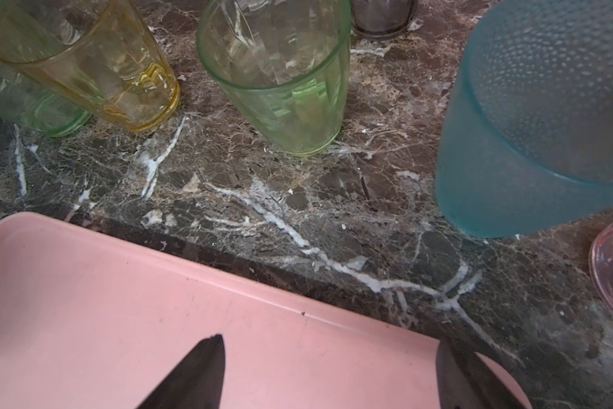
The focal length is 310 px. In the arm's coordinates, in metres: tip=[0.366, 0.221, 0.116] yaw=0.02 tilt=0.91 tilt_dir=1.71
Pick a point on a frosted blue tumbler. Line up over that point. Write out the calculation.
Frosted blue tumbler: at (603, 96)
Where the gripper would land: (349, 344)
Error right in the image: about 0.123 m
Error up in the image: about 0.095 m
Image right, in the arm's axes = (cos(yaw), sin(yaw)) = (cos(0.02), sin(0.02)) = (1.000, 0.020)
Image up, in the arm's axes = (-sin(yaw), cos(yaw)) = (-0.020, 1.000)
Move = error right * image right + error up * image up = 0.123 * (1.000, 0.020) + 0.095 * (-0.020, 1.000) = (0.121, 0.097) m
New position = tip + move = (0.366, 0.221) + (0.121, 0.097) = (0.487, 0.318) m
Distance to move = sqrt(0.121^2 + 0.097^2) = 0.155 m
Lined up already (within 0.02 m)? 0.155 >= 0.02, so no
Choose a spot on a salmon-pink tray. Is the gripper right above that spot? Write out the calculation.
Salmon-pink tray: at (68, 317)
Where the gripper would land: (349, 344)
Error right in the image: about -0.193 m
Error up in the image: about 0.017 m
Image right, in the arm's axes = (cos(yaw), sin(yaw)) = (cos(0.02), sin(0.02)) = (1.000, 0.020)
Image up, in the arm's axes = (-sin(yaw), cos(yaw)) = (-0.020, 1.000)
Move = error right * image right + error up * image up = -0.193 * (1.000, 0.020) + 0.017 * (-0.020, 1.000) = (-0.193, 0.013) m
New position = tip + move = (0.366, 0.221) + (-0.193, 0.013) = (0.173, 0.234) m
Distance to move = sqrt((-0.193)^2 + 0.013^2) = 0.193 m
Lined up (within 0.02 m)? 0.193 >= 0.02, so no
